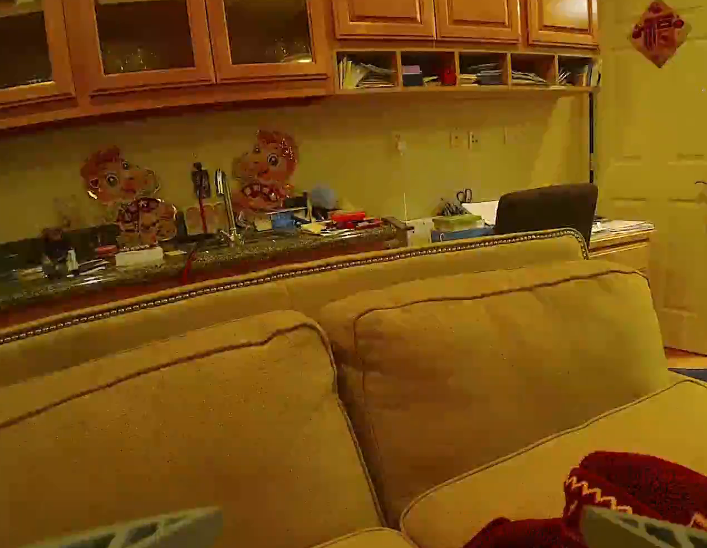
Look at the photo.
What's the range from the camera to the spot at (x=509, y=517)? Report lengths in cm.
56.5 cm.
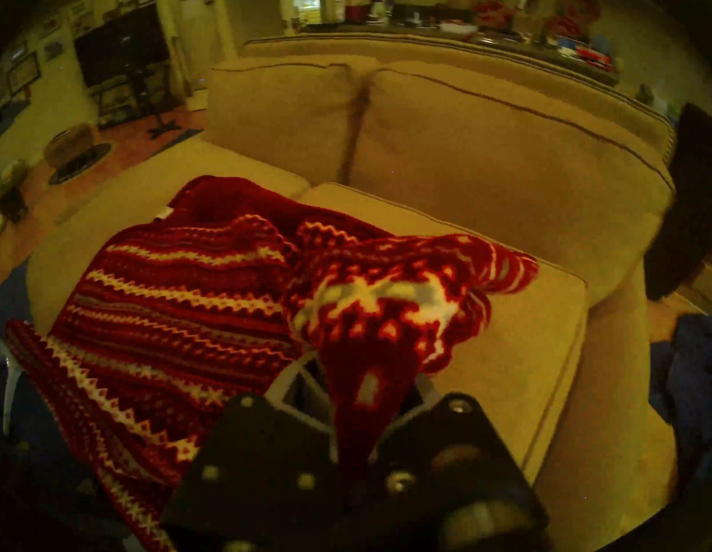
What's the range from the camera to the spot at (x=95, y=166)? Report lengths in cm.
243.5 cm.
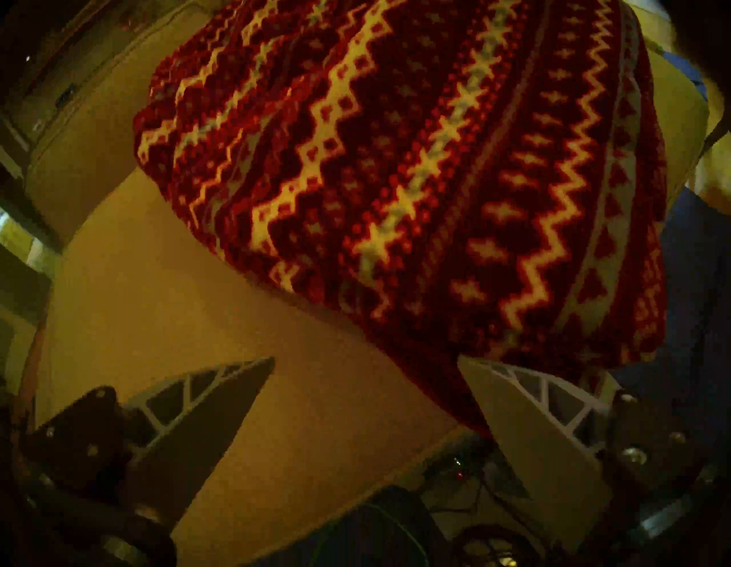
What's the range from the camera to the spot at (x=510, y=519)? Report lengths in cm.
47.7 cm.
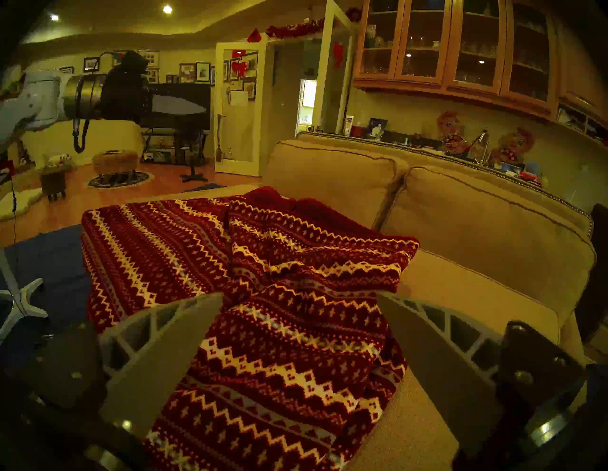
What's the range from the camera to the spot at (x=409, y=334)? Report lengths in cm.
8.4 cm.
